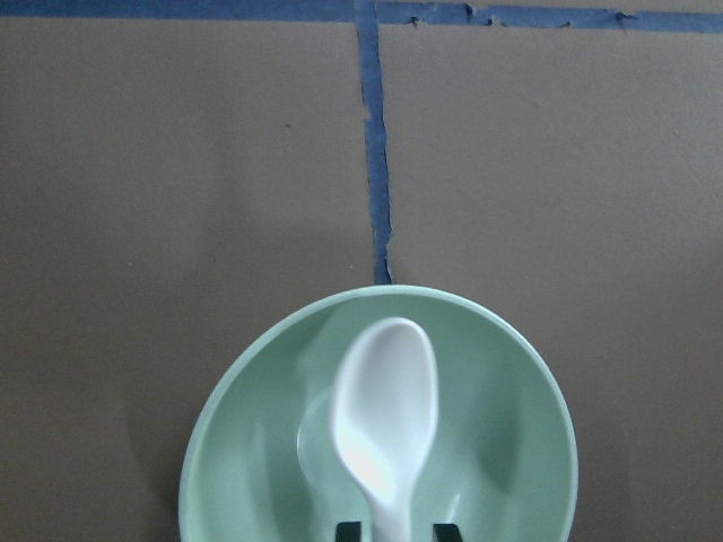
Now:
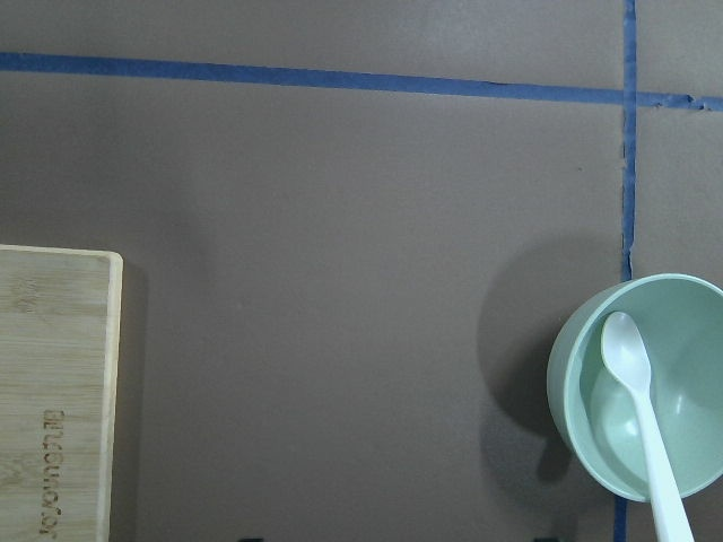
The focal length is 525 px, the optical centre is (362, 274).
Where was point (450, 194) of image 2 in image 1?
[54, 179]
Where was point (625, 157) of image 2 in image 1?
[366, 104]
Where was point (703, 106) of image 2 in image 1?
[491, 20]
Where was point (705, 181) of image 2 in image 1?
[504, 134]
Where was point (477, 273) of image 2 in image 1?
[116, 305]
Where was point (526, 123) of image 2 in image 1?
[186, 58]
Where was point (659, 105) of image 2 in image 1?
[416, 21]
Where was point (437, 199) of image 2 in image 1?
[32, 188]
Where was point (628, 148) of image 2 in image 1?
[370, 89]
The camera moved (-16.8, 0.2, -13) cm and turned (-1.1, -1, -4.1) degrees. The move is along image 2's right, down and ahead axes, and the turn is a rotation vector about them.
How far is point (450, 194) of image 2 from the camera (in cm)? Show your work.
Match in image 1: (54, 179)
Lens distortion: small
Without the rotation = (54, 179) rotated by (1.1, 1, 4.1) degrees = (73, 148)
Shift in x = 73 − 450 = -377 px
Pixels from centre = 73 − 362 = -289 px
Depth = (focal length × move right − pixels from centre × move ahead) ÷ shift = (525 × (-16.8) − (-289) × (-13)) ÷ (-377) = (-8820 − 3757) ÷ (-377) = -12577 ÷ (-377) = 33.4 cm
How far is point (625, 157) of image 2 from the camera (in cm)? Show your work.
Match in image 1: (366, 104)
Lens distortion: small
Without the rotation = (366, 104) rotated by (1.1, 1, 4.1) degrees = (388, 94)
Shift in x = 388 − 625 = -237 px
Pixels from centre = 388 − 362 = 26 px
Depth = (focal length × move right − pixels from centre × move ahead) ÷ shift = (525 × (-16.8) − 26 × (-13)) ÷ (-237) = (-8820 − (-338)) ÷ (-237) = -8482 ÷ (-237) = 35.8 cm
